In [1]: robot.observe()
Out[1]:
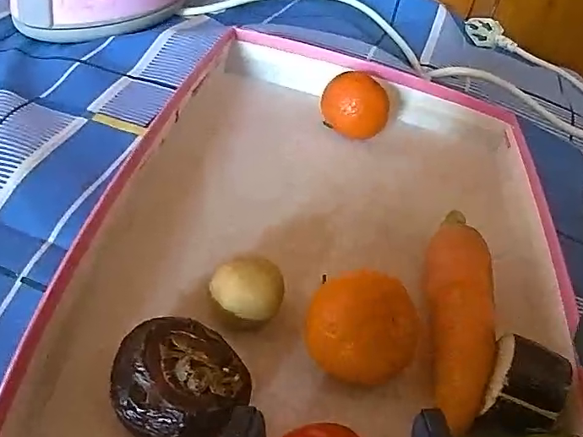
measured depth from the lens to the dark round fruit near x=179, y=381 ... 6 inches.
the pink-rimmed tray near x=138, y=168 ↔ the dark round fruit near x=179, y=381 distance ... 4 inches.
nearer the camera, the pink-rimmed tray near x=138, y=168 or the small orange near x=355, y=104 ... The pink-rimmed tray.
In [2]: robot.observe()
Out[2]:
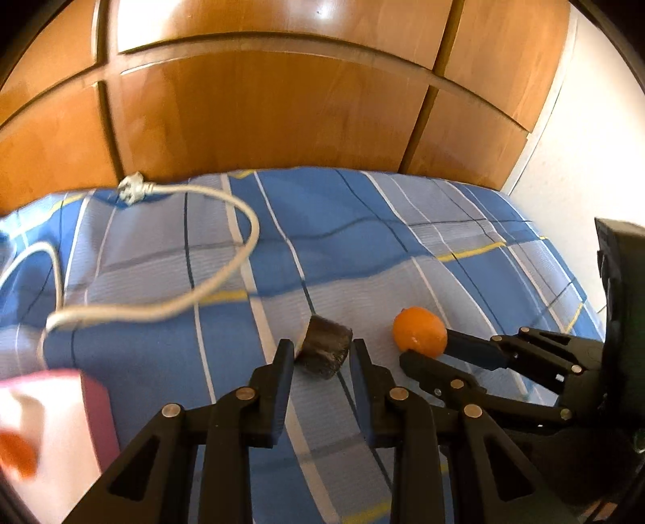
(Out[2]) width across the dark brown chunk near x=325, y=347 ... 1 inch.
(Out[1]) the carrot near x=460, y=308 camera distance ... 7 inches.
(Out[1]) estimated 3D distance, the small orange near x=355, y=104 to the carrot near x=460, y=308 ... 5 inches.
